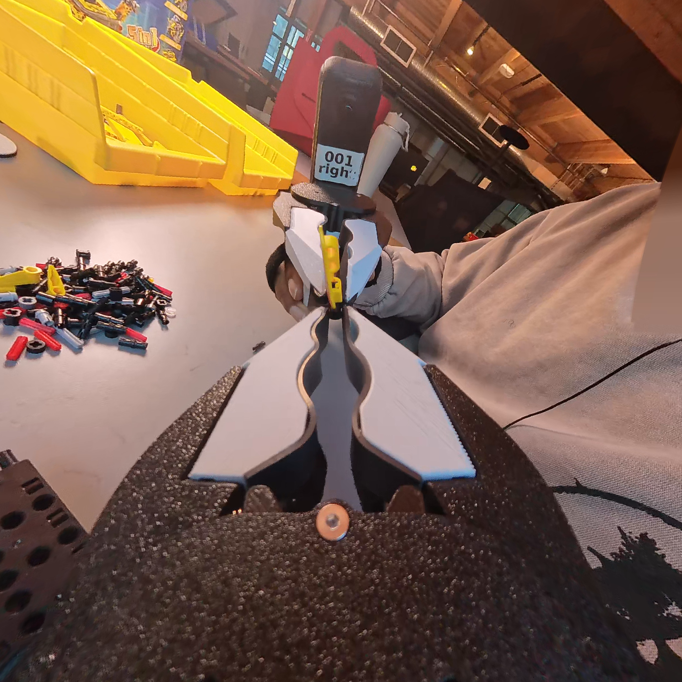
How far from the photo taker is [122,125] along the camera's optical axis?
0.42m

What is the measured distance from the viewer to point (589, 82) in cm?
298.5

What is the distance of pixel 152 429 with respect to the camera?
16.8cm

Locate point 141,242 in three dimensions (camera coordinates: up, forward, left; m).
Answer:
(0.099, 0.286, 0.199)

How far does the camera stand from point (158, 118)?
0.43 m

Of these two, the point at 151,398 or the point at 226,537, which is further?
the point at 151,398

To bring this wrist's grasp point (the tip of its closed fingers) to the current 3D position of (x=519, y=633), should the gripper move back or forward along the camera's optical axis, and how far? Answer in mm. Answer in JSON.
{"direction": "back", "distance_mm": 112}

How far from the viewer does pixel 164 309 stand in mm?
236

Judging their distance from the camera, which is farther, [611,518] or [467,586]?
[611,518]

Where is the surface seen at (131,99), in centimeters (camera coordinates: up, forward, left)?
(36.4, 43.2, 31.6)

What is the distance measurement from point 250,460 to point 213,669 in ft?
0.11

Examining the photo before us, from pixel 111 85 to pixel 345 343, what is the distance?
23.68 inches

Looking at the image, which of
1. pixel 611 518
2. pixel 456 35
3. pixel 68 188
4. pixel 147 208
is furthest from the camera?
pixel 456 35

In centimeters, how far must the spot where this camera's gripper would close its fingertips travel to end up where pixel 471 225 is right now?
123.7

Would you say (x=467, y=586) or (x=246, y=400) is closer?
(x=467, y=586)

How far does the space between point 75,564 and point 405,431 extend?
123 millimetres

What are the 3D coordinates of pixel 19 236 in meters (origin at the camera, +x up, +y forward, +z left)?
(0.078, 0.214, 0.241)

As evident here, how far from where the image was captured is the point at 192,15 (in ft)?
8.13

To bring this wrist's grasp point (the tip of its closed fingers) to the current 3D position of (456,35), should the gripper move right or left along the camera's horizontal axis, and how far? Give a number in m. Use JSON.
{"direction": "right", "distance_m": 1.836}

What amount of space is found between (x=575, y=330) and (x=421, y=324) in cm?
24.7

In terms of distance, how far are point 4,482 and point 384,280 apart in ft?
1.11

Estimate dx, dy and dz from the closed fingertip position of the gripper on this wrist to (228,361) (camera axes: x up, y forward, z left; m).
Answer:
(-0.031, 0.083, 0.093)

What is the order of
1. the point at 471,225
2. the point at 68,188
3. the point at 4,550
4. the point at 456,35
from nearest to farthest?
1. the point at 4,550
2. the point at 68,188
3. the point at 471,225
4. the point at 456,35

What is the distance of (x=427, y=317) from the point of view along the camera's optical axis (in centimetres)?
43.9

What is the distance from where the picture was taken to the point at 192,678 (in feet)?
0.12

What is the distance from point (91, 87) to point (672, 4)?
4.73 m

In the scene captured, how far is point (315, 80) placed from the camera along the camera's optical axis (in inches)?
34.52
